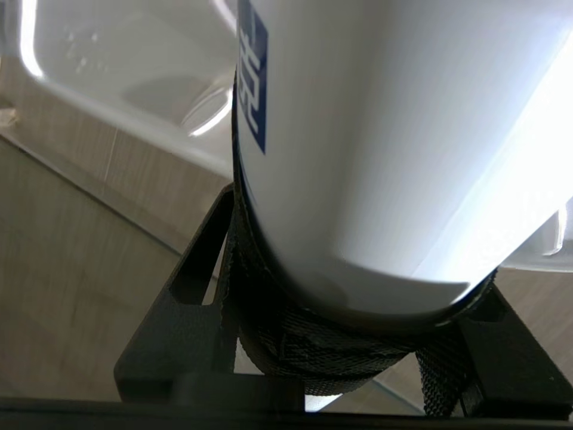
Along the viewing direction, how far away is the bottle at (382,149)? Roughly 4.9 centimetres
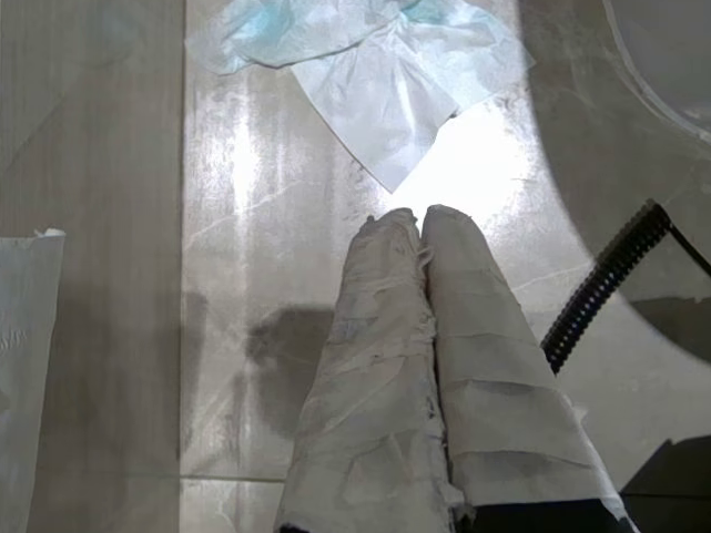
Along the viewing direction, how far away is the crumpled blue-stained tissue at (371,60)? Roughly 59.5 centimetres
